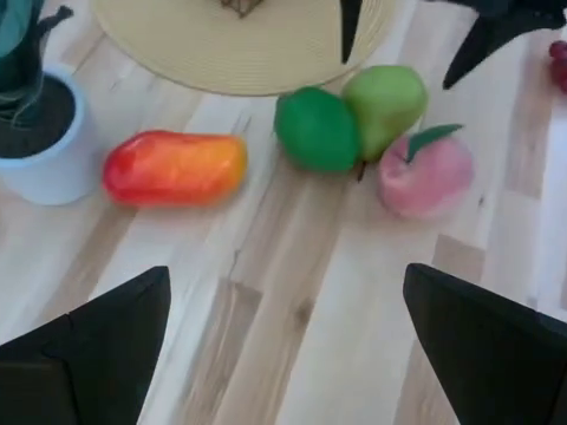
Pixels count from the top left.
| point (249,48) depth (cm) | 41.9 |
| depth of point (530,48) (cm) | 47.9 |
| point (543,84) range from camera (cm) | 46.1 |
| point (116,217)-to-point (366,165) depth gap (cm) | 5.6 |
